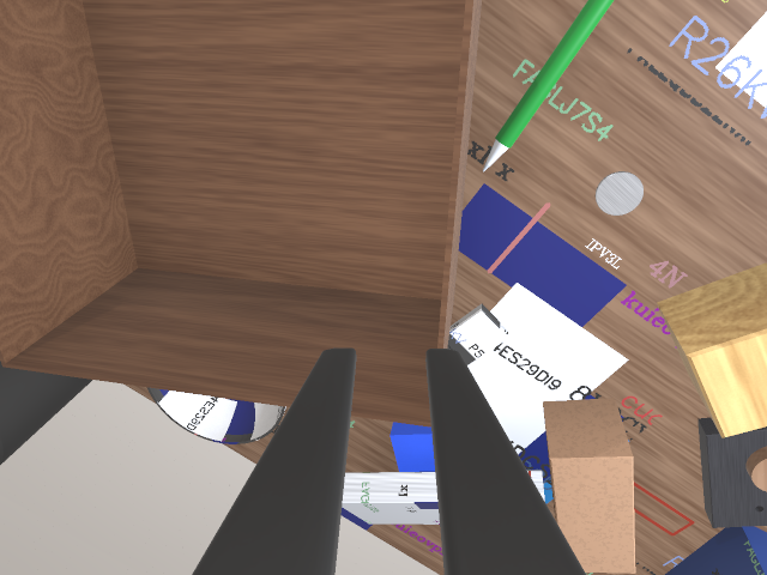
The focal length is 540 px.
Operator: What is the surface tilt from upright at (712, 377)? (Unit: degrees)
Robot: 90°.
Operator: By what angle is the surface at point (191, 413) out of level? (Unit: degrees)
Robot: 73°.
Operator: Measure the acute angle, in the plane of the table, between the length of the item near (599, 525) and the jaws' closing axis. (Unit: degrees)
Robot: 78°.
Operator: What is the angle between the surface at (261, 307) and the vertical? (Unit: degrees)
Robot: 0°.
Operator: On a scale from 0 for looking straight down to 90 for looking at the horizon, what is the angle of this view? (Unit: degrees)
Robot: 29°.
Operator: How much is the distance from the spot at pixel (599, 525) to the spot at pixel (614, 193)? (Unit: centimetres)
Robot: 18.4 centimetres.
